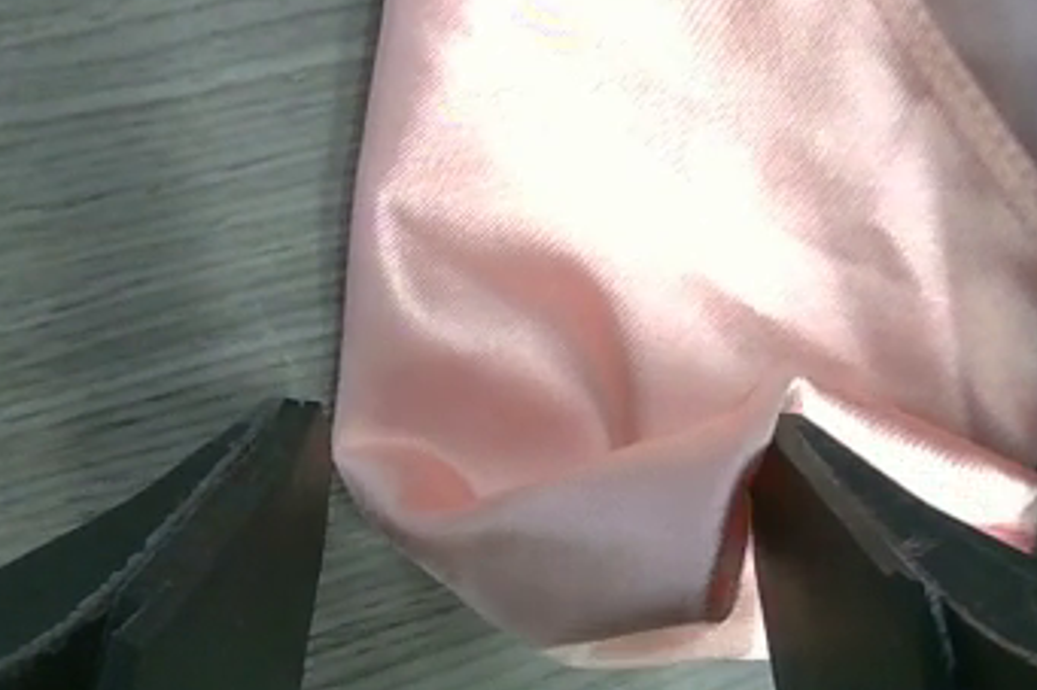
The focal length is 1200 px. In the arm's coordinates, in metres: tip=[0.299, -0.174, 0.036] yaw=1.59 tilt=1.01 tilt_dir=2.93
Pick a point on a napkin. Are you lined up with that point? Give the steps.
Napkin: pixel (591, 171)
Where the gripper would land if it went straight down: (493, 440)
Gap right in the image ≈ 0.015 m
Gap up in the image ≈ 0.039 m
Image right, in the arm's axes = (cos(yaw), sin(yaw)) = (cos(1.59), sin(1.59)) = (-0.019, 1.000)
Image up, in the arm's axes = (-sin(yaw), cos(yaw)) = (-1.000, -0.019)
Move = gap right * image right + gap up * image up = 0.015 * (-0.019, 1.000) + 0.039 * (-1.000, -0.019) = (-0.039, 0.014) m
New position = tip + move = (0.299, -0.174) + (-0.039, 0.014) = (0.260, -0.160) m
Distance to move = sqrt((-0.039)^2 + 0.014^2) = 0.041 m
Lined up (within 0.02 m)? 0.041 >= 0.02, so no
